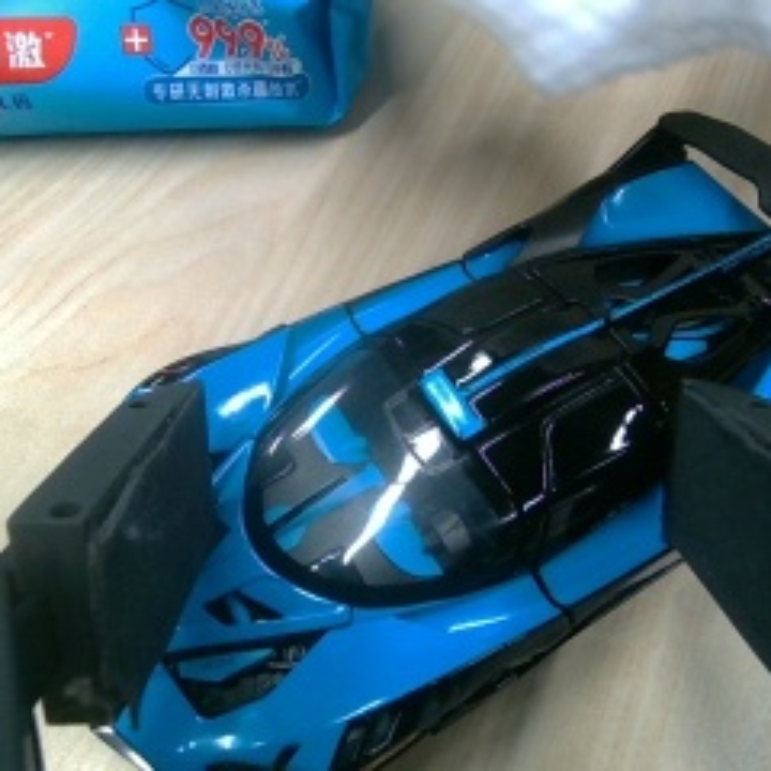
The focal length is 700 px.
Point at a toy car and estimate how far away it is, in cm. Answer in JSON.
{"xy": [441, 422], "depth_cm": 9.9}
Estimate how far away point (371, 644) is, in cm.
9.2
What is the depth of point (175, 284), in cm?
15.4
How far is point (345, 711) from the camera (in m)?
0.086
